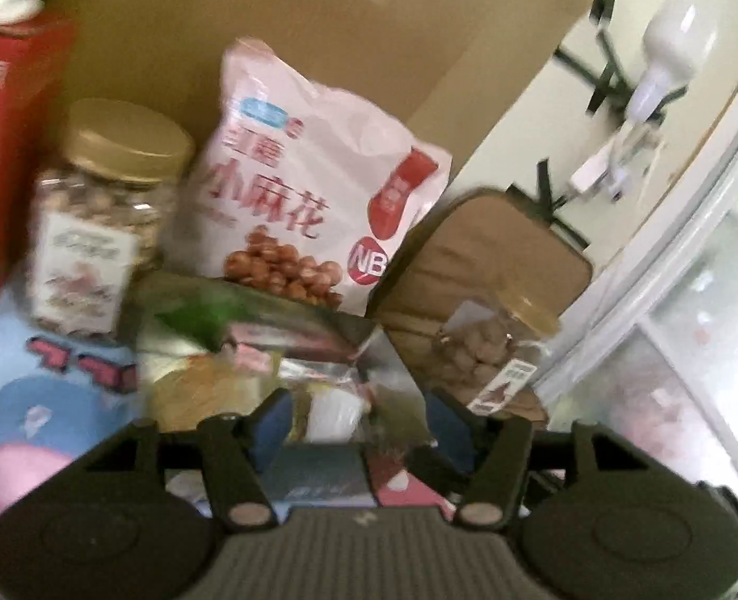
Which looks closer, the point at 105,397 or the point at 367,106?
the point at 105,397

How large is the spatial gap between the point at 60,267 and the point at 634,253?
2.554ft

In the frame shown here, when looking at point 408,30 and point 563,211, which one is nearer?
point 408,30

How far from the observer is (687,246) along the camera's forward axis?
506mm

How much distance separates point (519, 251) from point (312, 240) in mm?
301

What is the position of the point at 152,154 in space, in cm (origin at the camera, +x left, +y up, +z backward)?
(12.4, 8.4, -18.8)

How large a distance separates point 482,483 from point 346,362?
0.930 ft

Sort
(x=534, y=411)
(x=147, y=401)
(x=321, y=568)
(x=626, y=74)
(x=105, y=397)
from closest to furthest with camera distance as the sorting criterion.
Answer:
(x=321, y=568) → (x=147, y=401) → (x=105, y=397) → (x=626, y=74) → (x=534, y=411)

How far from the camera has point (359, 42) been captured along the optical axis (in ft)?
0.895

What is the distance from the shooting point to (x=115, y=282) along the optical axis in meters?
0.213

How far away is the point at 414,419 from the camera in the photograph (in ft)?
0.915

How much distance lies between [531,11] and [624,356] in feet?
1.856

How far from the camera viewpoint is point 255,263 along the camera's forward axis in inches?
11.42

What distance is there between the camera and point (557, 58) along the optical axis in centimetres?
33.1

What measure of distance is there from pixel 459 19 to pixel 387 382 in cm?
32.7

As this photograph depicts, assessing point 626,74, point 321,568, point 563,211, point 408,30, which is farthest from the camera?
point 563,211

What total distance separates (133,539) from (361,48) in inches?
13.44

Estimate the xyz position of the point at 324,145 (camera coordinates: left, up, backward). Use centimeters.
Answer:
(3.4, 12.0, -28.6)

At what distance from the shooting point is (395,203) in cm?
35.4

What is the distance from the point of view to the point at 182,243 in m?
0.277

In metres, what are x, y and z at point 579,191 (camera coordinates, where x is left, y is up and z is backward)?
(-0.267, 0.138, -0.433)

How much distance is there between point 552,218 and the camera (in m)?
0.484

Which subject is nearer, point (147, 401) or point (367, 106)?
point (147, 401)
